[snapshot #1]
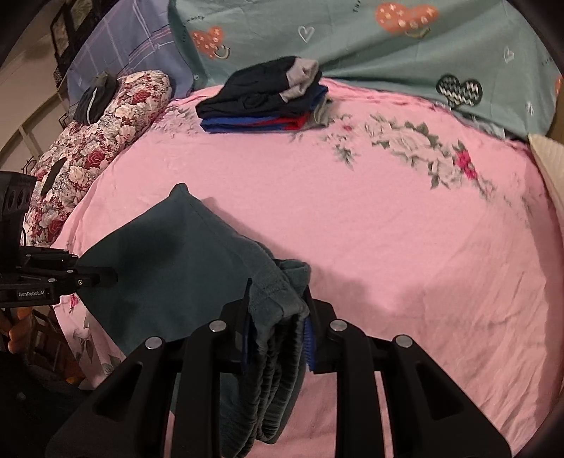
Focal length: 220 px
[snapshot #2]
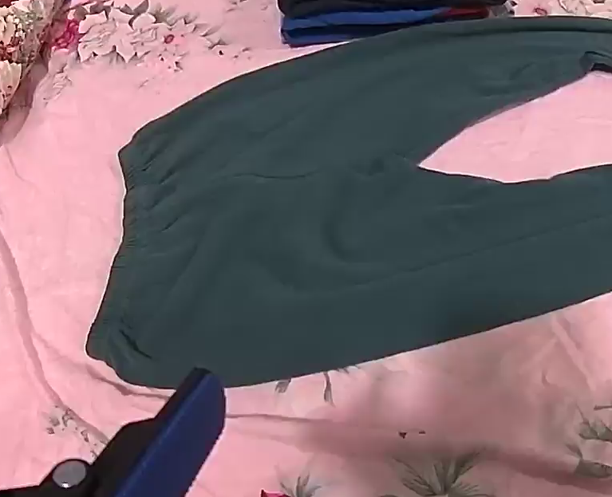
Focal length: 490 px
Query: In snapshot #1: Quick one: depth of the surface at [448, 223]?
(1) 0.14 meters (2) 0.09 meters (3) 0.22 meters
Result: 3
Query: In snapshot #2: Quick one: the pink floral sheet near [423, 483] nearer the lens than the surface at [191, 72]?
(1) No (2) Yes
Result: 2
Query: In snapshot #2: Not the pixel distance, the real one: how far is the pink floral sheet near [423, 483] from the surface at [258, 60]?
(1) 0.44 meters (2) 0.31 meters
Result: 1
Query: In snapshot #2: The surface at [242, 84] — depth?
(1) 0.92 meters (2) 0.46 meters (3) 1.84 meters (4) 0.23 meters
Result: 2
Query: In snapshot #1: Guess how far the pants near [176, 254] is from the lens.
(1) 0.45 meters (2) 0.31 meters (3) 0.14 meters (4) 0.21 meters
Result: 4
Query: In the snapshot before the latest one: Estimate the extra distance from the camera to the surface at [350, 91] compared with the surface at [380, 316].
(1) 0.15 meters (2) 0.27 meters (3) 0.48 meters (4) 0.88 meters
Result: 2
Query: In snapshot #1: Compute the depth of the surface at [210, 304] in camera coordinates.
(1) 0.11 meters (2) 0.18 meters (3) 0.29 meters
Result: 2
